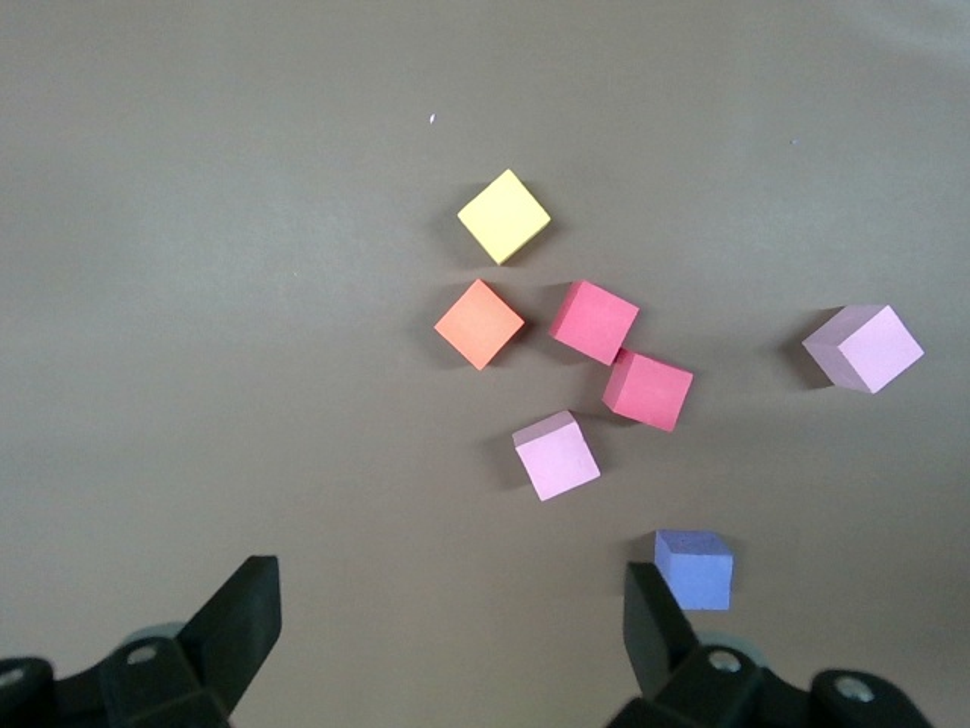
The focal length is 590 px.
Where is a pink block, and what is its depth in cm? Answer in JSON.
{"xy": [594, 319], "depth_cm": 54.7}
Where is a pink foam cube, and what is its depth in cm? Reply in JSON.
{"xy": [647, 387], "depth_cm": 55.6}
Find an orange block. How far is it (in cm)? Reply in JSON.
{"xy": [479, 325], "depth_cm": 54.9}
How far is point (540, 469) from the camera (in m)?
0.564
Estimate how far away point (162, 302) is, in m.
0.603
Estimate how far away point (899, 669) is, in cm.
65.4
